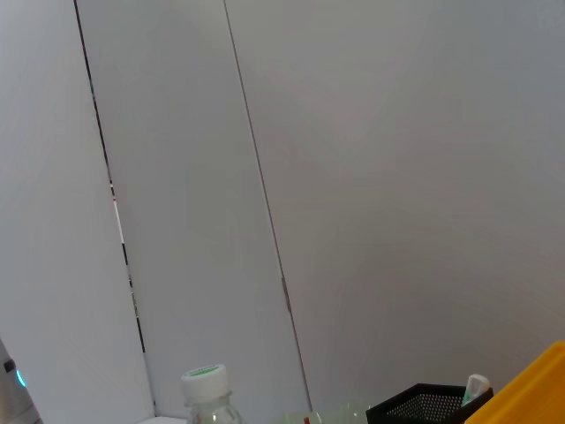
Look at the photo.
1. How far back from the lens is the surface at (121, 190)? Report lengths in cm.
99.6 centimetres.
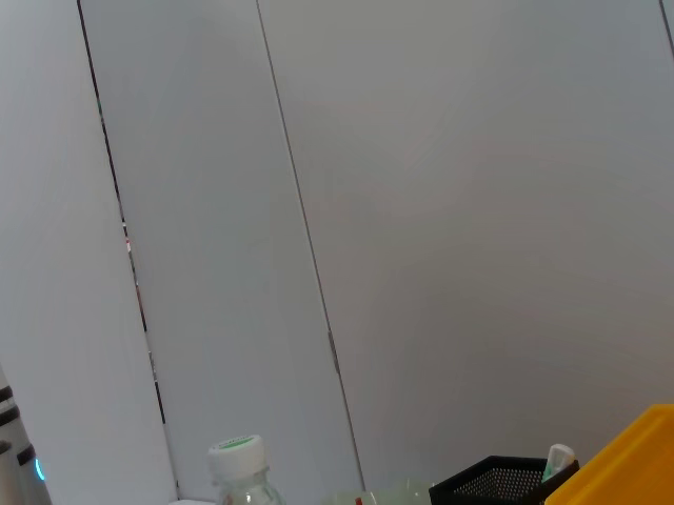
2. How far back from the lens is the surface at (381, 432)? Report lengths in cm.
69.0 centimetres.
